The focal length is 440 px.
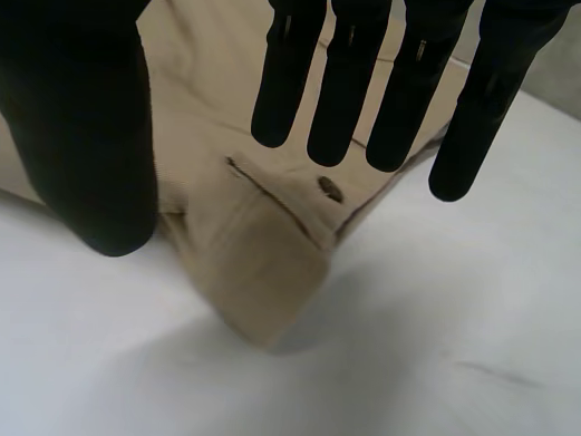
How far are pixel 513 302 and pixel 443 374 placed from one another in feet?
0.241

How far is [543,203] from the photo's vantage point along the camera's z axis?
33.4cm

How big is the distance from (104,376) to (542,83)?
651 millimetres

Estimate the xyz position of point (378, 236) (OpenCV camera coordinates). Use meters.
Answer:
(0.052, 0.011, 0.259)

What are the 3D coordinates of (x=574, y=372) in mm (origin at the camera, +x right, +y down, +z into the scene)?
(145, 79, 220)

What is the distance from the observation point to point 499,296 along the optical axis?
0.248 metres

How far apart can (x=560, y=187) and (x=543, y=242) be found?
10.3cm

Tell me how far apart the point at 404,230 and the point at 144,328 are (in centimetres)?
15.9

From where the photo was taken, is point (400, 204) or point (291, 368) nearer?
point (291, 368)

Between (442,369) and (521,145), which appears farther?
(521,145)

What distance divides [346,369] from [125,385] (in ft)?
0.309

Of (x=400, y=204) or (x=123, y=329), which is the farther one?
(x=400, y=204)

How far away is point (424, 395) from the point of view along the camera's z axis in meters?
0.194

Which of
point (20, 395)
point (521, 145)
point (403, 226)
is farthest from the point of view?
point (521, 145)

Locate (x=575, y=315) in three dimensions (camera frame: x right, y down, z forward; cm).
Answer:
(16.5, 5.6, 25.0)

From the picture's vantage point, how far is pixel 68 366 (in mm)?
177

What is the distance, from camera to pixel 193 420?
6.74 inches

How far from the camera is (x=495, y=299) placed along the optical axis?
24.5 centimetres

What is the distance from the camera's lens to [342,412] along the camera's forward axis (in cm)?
18.1

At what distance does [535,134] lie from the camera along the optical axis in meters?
0.472

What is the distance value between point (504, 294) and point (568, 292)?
0.047 metres

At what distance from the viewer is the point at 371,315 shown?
0.219 m

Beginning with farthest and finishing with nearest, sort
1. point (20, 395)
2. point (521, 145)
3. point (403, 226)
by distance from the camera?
point (521, 145), point (403, 226), point (20, 395)
